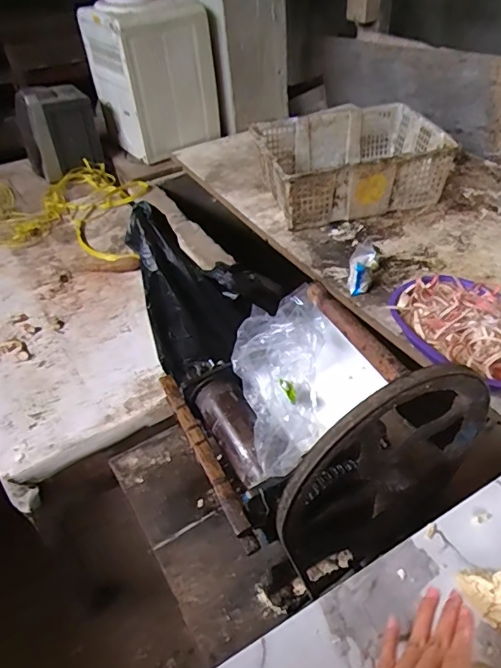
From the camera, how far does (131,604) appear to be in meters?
1.218

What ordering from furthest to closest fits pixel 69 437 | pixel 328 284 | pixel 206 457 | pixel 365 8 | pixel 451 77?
pixel 365 8 > pixel 451 77 > pixel 328 284 > pixel 69 437 > pixel 206 457

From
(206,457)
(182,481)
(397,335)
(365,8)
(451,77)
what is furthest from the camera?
(365,8)

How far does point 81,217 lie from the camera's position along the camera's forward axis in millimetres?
1453

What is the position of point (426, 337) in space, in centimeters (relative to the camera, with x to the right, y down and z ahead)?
(31.3, 0.7, 86.2)

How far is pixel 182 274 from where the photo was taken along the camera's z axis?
2.889ft

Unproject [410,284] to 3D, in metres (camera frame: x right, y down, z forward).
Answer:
(0.312, -0.096, 0.942)

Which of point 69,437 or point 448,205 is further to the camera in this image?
point 448,205

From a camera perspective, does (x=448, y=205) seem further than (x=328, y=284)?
Yes

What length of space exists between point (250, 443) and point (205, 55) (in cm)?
144.2

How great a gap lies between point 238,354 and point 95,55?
59.25 inches

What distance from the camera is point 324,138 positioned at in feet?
4.679

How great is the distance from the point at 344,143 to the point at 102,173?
0.778m

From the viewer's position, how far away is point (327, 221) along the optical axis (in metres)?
1.266

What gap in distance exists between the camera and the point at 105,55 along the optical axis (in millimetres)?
1594

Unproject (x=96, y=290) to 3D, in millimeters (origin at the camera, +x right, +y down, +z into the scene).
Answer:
(-368, -105, 1191)

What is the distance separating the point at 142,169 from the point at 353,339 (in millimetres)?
1377

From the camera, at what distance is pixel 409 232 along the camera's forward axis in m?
1.222

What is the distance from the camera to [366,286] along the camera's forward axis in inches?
41.40

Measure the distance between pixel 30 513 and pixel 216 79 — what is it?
1.391 m

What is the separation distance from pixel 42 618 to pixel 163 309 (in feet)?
2.813

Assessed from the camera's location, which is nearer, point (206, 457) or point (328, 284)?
point (206, 457)

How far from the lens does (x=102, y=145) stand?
6.230 feet
